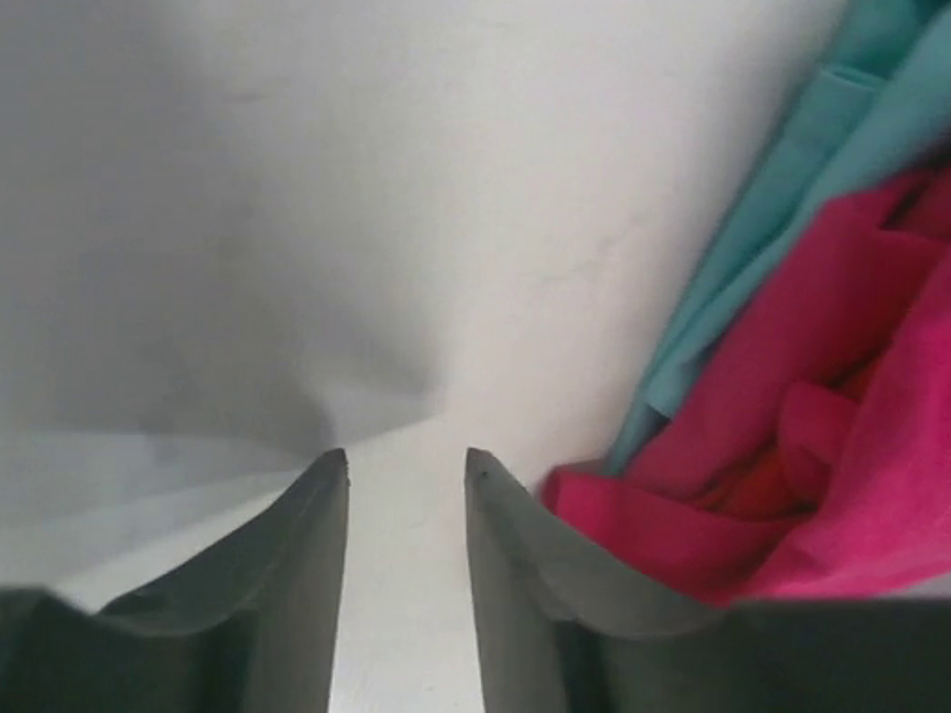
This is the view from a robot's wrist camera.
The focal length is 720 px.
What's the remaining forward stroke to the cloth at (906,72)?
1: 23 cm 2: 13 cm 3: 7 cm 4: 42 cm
3: 7 cm
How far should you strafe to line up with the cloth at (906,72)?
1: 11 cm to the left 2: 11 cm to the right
2: 11 cm to the right
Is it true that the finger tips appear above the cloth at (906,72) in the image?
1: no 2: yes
1: no
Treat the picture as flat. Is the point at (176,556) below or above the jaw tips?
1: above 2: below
2: below
